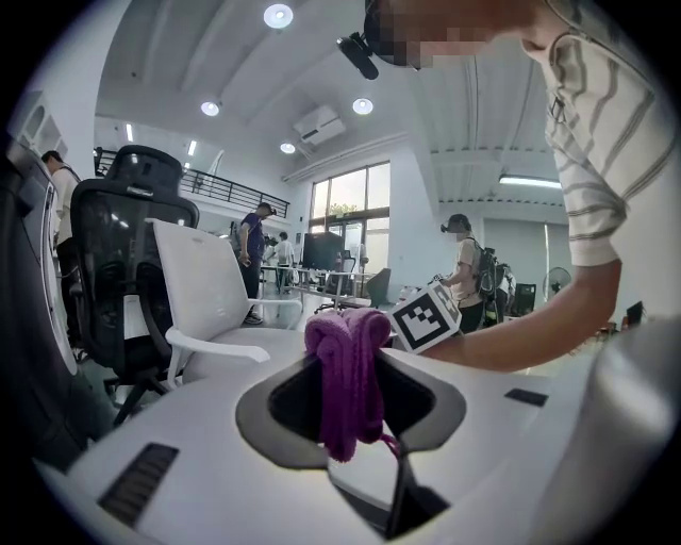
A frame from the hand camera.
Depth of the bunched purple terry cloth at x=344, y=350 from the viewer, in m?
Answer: 0.08
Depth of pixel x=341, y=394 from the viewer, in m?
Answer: 0.08
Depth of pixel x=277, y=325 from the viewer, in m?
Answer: 1.91
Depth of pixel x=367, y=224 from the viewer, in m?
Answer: 4.86
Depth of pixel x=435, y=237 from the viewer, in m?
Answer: 3.63
